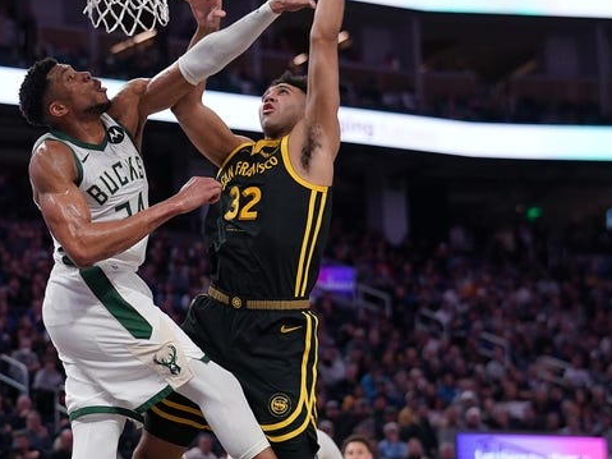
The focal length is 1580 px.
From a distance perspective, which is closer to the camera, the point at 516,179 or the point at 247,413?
the point at 247,413

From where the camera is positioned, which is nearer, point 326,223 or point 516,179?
point 326,223

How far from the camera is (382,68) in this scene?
37.8 meters

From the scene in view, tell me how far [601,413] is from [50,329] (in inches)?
880

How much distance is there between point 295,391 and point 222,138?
1314 mm

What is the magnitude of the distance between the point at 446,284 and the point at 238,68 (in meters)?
6.86

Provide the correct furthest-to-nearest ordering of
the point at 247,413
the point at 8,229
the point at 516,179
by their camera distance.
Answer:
the point at 516,179
the point at 8,229
the point at 247,413

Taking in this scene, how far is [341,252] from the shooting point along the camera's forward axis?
109 ft

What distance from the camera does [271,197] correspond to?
24.0 feet

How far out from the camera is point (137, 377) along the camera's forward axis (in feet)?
22.2

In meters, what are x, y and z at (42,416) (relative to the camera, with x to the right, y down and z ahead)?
(-3.63, 2.57, 21.62)

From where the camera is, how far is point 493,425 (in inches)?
1021

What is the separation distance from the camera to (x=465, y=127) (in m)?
36.1

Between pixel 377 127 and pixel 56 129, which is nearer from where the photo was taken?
pixel 56 129

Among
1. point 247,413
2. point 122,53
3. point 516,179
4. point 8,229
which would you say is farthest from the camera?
point 516,179

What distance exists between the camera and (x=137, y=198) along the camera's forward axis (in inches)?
279

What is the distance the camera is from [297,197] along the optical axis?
733 cm

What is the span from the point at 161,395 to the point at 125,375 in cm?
19

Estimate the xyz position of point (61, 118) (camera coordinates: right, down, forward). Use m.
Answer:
(-1.08, -0.49, 6.96)

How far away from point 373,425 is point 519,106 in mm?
15542

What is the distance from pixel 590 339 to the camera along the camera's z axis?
105 feet

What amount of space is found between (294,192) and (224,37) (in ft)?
2.64

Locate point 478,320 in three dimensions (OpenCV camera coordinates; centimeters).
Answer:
(335, 177, 3108)
